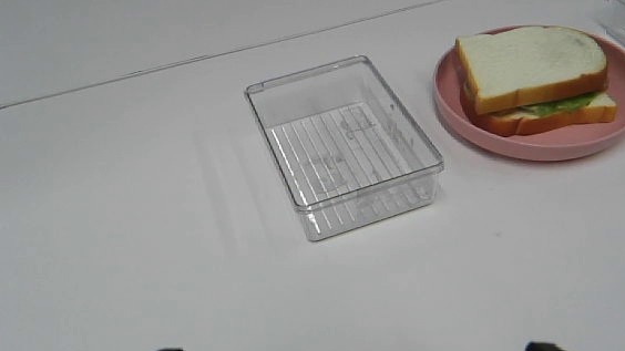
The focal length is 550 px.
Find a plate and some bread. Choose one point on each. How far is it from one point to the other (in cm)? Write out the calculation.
Plate: at (572, 142), depth ≈ 52.9 cm
Bread: at (523, 65), depth ≈ 53.8 cm
Difference across the image ≈ 8.8 cm
Depth difference = 53.8 - 52.9 = 0.9 cm
Straight-line distance = √(difference across the image² + depth difference²) = √(8.8² + 0.9²) = 8.8 cm
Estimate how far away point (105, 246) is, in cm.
48.7
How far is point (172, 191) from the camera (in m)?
0.530
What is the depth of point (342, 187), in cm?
51.8
